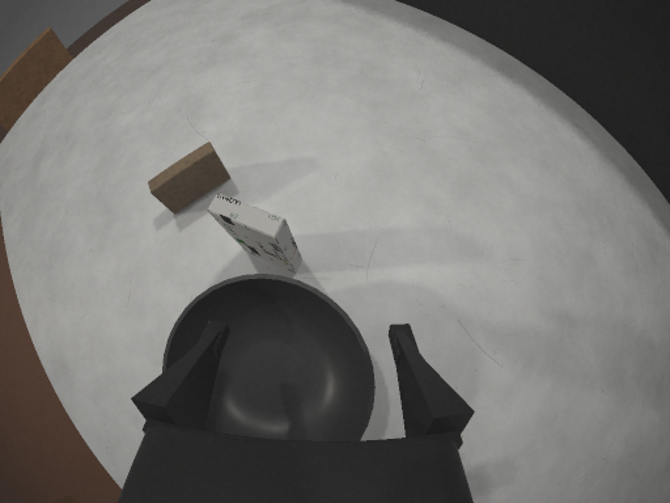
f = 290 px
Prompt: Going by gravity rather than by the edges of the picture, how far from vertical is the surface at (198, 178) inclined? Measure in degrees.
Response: 0 deg.

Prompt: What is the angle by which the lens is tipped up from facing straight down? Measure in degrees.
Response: 18 deg.

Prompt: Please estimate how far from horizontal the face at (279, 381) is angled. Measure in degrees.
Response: 0 deg.

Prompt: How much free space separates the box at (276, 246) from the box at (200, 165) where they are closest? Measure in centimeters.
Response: 6.4 centimeters.

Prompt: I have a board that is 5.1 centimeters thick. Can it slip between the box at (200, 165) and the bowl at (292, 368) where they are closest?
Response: Yes.

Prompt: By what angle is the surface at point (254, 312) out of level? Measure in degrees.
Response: 43 deg.

